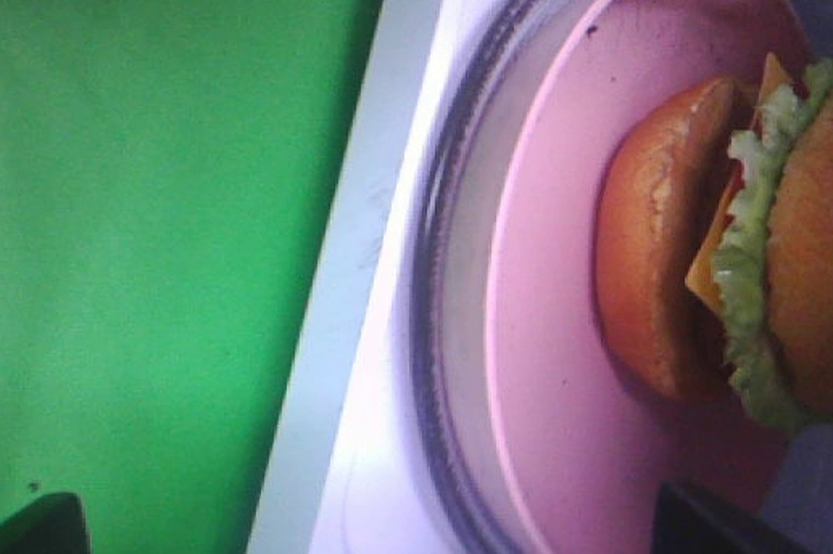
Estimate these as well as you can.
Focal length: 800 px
Prompt: If a hook dragged the pink plate at (571, 445) horizontally until it reached the nearer side edge of the picture, would it move left or right?
A: left B: right
Response: B

Prompt: If you stood behind the camera looking the way it points, which hand would be on the side of the burger: right or left?
A: right B: left
Response: A

Prompt: Would a small rightward step of the gripper, as seen by the wrist camera, shrink its side-to-side gap to the burger?
A: yes B: no
Response: A

